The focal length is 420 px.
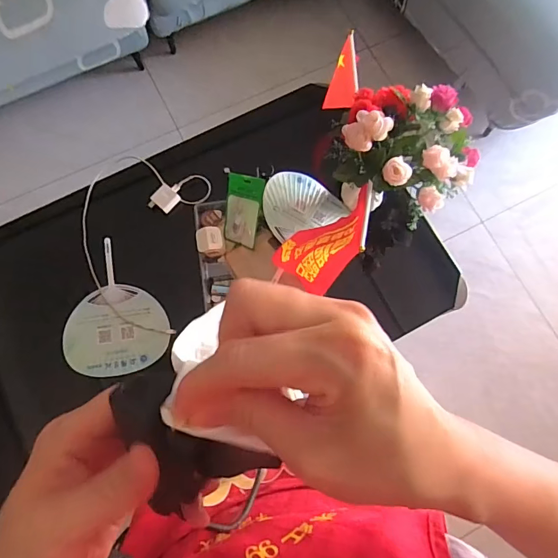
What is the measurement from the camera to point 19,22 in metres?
1.108

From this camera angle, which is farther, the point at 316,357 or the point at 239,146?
the point at 239,146

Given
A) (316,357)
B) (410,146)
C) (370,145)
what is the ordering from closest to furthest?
(316,357) → (370,145) → (410,146)

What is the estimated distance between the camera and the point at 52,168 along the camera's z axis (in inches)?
59.19

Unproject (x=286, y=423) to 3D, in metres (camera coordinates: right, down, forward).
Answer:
(0.003, 0.062, 0.181)

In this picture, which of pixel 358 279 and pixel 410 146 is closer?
pixel 410 146

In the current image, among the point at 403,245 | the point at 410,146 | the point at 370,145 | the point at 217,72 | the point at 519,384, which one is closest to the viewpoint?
the point at 370,145

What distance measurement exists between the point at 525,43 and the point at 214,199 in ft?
3.254

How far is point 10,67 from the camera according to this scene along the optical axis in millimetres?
1216

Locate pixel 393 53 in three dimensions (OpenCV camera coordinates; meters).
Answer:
(0.420, -0.825, 1.543)

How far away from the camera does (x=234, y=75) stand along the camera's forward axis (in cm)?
156.7

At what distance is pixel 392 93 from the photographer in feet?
2.630

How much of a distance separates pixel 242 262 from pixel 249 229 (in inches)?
2.96

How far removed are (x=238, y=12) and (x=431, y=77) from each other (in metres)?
0.736

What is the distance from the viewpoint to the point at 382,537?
267 millimetres

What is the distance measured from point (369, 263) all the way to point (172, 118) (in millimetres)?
920

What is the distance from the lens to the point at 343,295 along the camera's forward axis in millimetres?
1239

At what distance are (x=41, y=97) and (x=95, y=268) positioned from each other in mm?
819

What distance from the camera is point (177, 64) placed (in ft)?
5.080

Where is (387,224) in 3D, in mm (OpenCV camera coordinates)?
(313, -159, 1220)

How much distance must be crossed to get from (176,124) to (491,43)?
3.517 feet

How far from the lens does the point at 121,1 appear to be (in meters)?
1.157

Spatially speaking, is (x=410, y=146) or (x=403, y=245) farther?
(x=403, y=245)
